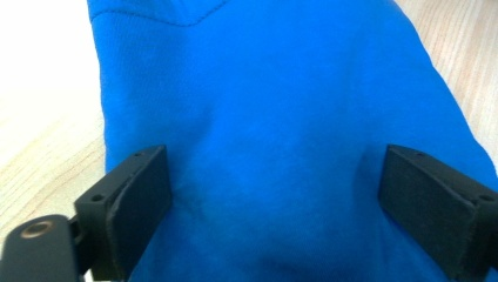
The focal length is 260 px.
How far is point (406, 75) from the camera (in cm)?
10.1
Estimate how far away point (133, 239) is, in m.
0.064
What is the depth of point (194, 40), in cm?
10.9
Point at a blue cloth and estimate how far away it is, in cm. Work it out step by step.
Position in the image: (275, 86)
Opposite edges: (106, 141), (475, 141)
Size in pixels = 475 - 106 = 369 px
Real size: about 13.3 cm
Distance = focal length * real size / size in pixels = 260 * 13.3 / 369 = 9.4 cm
